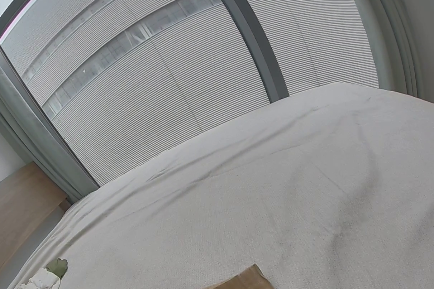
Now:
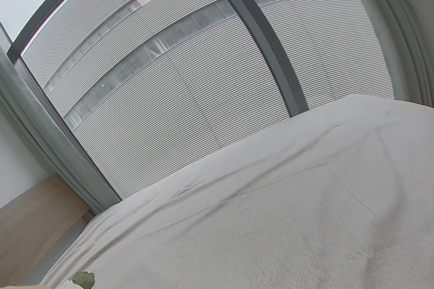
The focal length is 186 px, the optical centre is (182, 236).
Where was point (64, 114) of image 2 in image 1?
[44, 101]
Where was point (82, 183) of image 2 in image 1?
[59, 170]
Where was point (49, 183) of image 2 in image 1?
[26, 171]
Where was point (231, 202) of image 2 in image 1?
[201, 184]
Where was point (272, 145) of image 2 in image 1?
[248, 129]
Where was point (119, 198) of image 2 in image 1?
[97, 186]
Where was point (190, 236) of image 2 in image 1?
[159, 218]
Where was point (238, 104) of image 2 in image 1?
[217, 89]
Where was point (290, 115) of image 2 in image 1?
[270, 101]
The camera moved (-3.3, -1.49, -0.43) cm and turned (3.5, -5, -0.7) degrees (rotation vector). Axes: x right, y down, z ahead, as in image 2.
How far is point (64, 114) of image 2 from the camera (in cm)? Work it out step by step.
Match in image 1: (44, 101)
Lens distortion: too large to triangulate
Depth ≈ 108.1 cm
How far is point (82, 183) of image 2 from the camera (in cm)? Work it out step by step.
Match in image 1: (59, 170)
Lens distortion: too large to triangulate
Depth ≈ 124.0 cm
